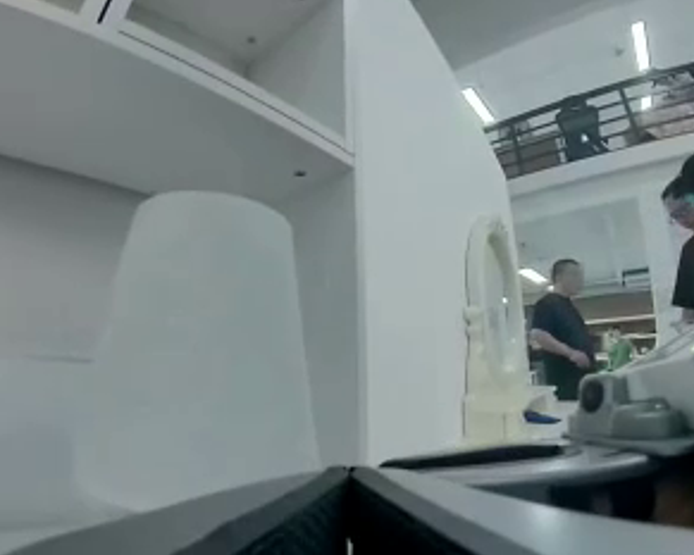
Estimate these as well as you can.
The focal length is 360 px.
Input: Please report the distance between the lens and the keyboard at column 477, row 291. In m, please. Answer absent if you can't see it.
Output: absent
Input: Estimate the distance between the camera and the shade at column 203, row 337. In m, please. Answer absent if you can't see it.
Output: about 0.18 m
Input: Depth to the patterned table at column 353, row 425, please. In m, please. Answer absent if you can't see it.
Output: absent
